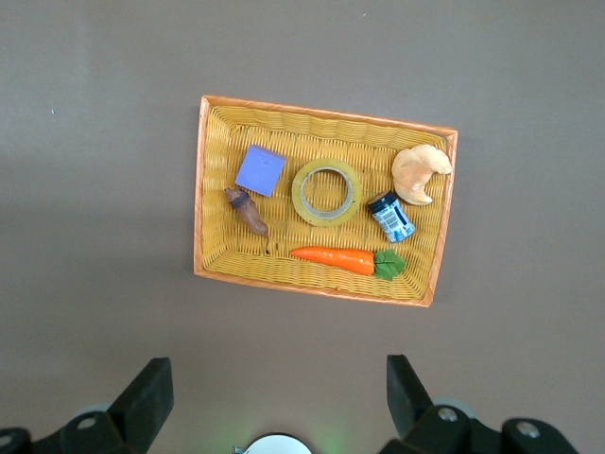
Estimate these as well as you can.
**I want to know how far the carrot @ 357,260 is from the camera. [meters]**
around 0.614 m

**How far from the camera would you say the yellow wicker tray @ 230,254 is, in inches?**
around 24.9 in

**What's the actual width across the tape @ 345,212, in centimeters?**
around 11.0 cm

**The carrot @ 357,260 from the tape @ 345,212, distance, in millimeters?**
around 86 mm

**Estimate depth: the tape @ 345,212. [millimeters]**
around 590 mm

